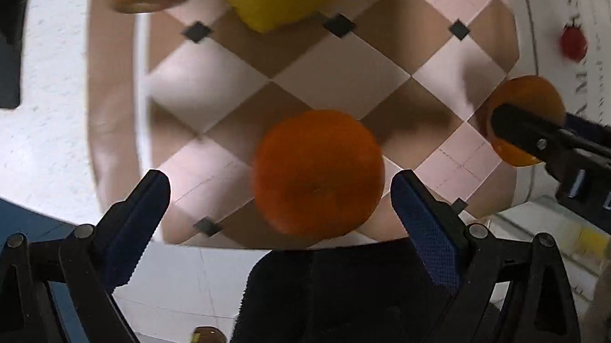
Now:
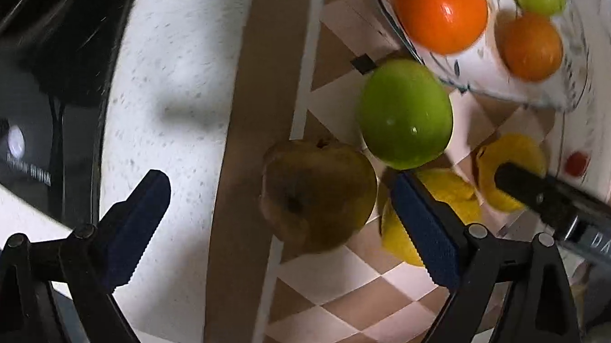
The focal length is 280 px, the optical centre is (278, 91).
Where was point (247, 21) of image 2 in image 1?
out of view
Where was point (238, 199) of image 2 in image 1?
[103, 18]
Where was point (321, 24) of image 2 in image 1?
out of view
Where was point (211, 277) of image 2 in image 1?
[88, 116]
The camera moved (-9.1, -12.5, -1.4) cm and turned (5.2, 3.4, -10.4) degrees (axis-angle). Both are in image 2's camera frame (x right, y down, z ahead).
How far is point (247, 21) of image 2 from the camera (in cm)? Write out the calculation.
Same point in image 1: out of view, so can't triangulate
Estimated depth ≈ 18.1 cm
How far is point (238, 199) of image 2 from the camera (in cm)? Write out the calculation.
Same point in image 1: (103, 18)
Lens distortion: too large to triangulate
Estimated depth ≈ 16.8 cm
